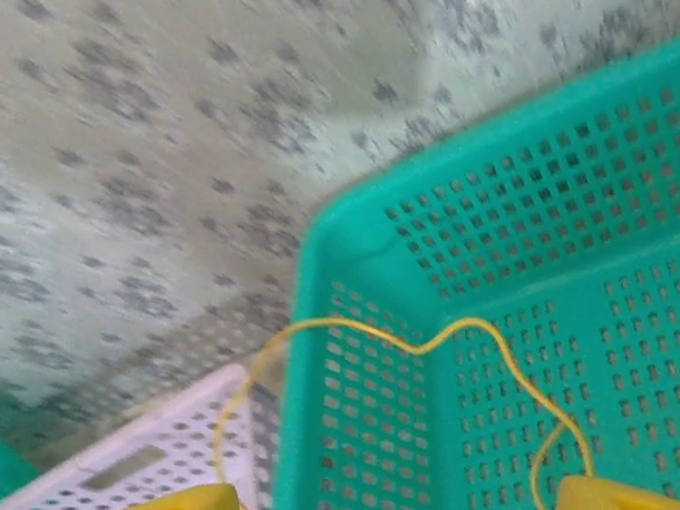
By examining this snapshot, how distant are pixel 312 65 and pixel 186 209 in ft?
0.42

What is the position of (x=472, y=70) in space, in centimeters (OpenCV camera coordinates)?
(7.1, -9.9, 32.2)

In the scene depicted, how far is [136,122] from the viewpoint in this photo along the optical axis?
345 mm

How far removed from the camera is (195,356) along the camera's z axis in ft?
1.65

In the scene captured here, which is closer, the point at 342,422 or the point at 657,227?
the point at 342,422

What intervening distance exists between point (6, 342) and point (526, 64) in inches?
16.85

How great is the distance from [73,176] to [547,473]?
31.5 centimetres

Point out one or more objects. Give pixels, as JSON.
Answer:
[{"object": "fine yellow wire", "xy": [510, 360]}]

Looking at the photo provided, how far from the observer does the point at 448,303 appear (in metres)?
0.39

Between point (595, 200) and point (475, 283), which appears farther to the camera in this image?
point (475, 283)

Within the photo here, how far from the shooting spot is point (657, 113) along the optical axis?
0.29m

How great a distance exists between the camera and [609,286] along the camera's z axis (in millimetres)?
340

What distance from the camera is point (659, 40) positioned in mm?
309

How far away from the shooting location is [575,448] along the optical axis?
0.972 feet

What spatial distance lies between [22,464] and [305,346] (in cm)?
33.0

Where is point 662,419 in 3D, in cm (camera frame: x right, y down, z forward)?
(15.8, 8.1, 27.9)

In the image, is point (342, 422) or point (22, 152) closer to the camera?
point (342, 422)

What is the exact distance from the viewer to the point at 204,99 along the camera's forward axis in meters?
0.33
